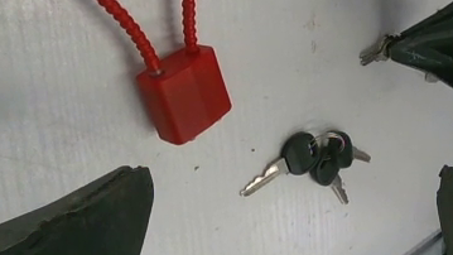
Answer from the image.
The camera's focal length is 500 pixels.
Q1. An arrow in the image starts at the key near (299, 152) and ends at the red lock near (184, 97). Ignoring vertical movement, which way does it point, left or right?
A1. Left.

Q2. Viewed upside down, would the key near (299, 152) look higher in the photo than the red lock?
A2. Yes.

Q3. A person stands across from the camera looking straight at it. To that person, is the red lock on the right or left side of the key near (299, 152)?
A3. Right.

